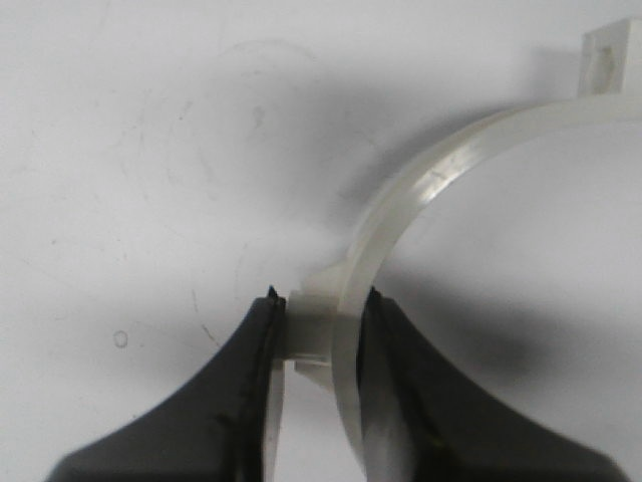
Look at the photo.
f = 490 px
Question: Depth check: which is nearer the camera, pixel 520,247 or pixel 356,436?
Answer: Pixel 356,436

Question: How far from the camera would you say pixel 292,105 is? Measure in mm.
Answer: 151 mm

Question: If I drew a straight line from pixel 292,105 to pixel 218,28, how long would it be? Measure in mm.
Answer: 32 mm

